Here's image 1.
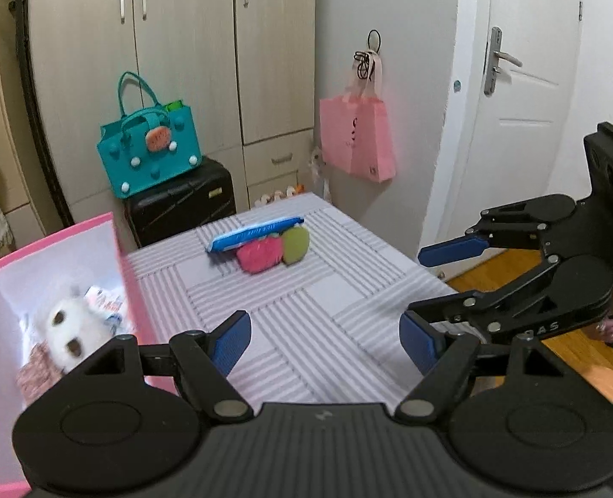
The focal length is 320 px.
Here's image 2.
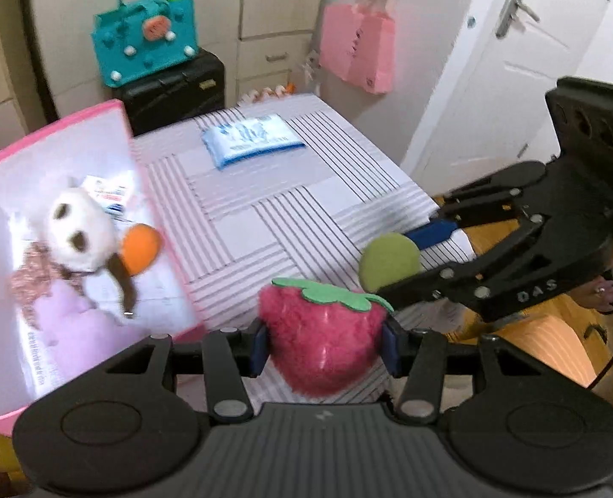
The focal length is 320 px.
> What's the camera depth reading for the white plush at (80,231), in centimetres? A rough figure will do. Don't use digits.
twenty-four centimetres
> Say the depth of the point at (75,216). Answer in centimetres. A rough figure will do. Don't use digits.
twenty-four centimetres
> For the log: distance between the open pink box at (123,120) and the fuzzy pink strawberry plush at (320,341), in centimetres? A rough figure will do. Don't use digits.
thirty-four centimetres
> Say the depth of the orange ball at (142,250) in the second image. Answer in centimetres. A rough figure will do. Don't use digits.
twenty-eight centimetres
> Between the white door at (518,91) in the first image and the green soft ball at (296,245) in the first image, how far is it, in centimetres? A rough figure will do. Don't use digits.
one hundred two centimetres
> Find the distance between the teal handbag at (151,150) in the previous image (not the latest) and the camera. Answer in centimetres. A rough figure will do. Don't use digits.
seventy-eight centimetres
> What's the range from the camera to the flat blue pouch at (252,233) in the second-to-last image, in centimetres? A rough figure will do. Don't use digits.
forty centimetres
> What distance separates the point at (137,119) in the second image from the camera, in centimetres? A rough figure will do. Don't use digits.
seventy-eight centimetres
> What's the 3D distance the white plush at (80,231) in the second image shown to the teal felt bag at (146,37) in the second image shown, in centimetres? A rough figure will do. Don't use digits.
sixty-nine centimetres
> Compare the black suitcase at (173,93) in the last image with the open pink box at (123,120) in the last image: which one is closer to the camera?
the open pink box
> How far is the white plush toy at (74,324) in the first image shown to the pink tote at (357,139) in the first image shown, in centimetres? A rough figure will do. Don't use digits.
ninety-eight centimetres
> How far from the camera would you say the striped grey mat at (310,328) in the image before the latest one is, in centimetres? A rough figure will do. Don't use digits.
thirty-four centimetres
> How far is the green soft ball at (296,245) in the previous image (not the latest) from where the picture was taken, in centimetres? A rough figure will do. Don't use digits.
forty-two centimetres
